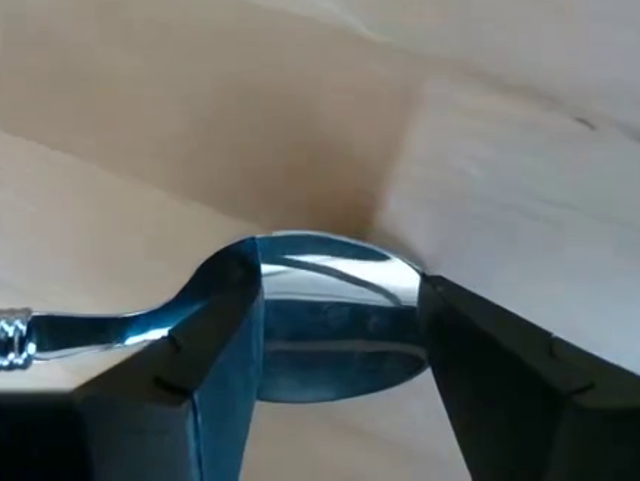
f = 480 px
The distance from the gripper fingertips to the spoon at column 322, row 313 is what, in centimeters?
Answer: 0.9 cm
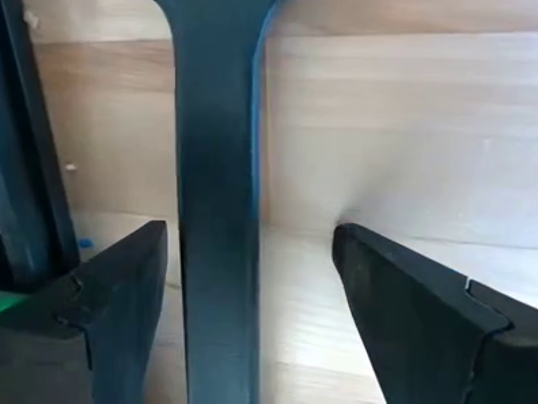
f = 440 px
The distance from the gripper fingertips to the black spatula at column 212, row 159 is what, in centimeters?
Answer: 3.4 cm
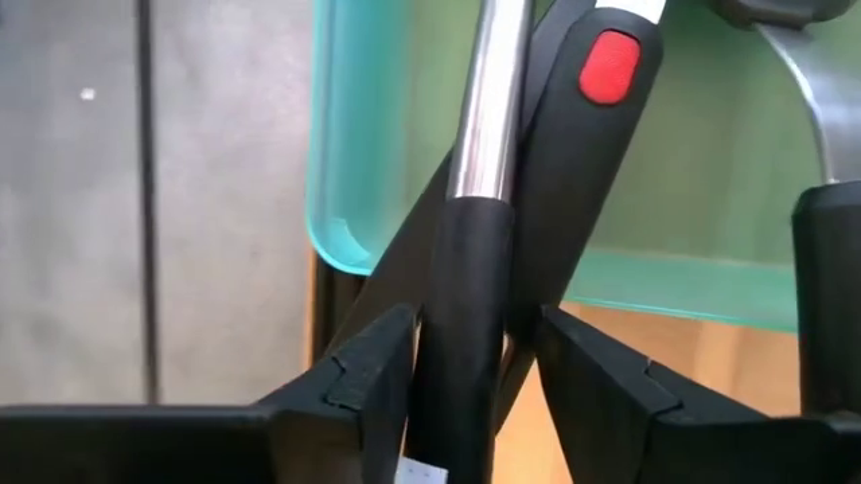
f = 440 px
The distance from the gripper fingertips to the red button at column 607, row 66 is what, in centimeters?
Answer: 6.9 cm
